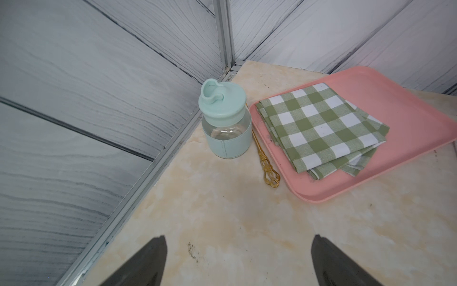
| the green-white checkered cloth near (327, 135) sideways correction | 15.8 centimeters to the right |
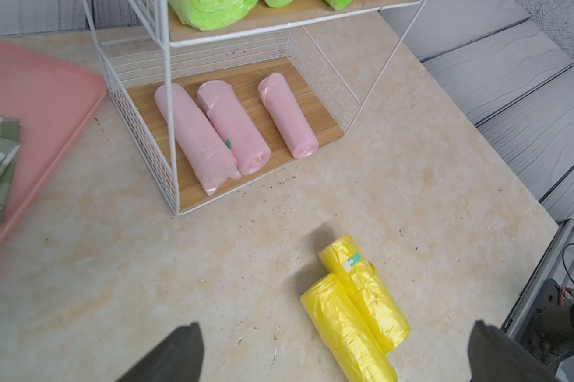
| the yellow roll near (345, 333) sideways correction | 1.9 centimeters to the right |
